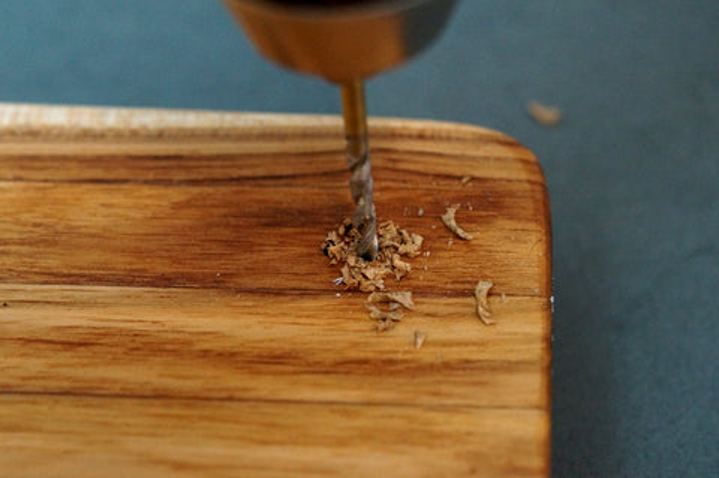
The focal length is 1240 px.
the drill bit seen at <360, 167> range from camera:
33.4 centimeters
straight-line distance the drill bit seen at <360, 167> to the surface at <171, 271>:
6.8 centimeters
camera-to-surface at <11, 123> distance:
40.3 centimeters
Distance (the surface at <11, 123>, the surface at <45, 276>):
6.7 centimeters
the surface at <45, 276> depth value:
36.2 centimeters
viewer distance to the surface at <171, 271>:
36.1 centimeters
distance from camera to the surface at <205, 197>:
38.1 centimeters
